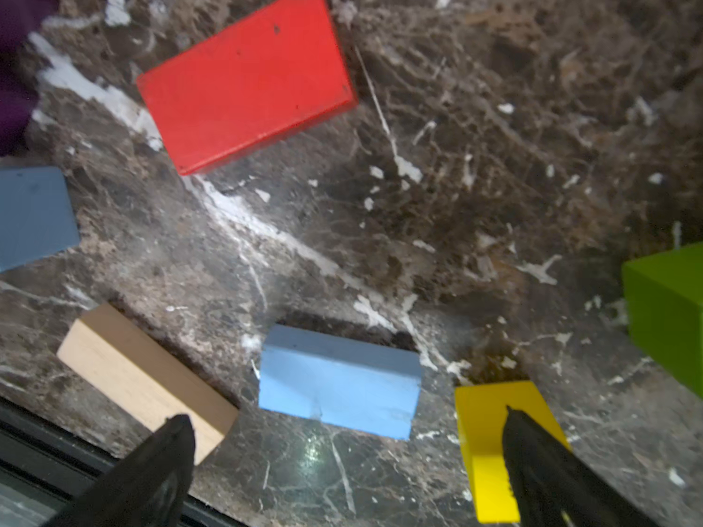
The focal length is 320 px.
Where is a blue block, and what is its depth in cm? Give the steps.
Pixel: (341, 382)
Edge pixels: (260, 365), (418, 398)
Apparent size = √((418 − 260)² + (398 − 365)²) = 161 px
Real size ≈ 6.0 cm
Distance = focal length × real size / apparent size = 320 × 6.0 / 161 = 11.9 cm
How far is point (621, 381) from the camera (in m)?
0.120
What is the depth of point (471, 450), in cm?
10.3
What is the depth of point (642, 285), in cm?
9.9
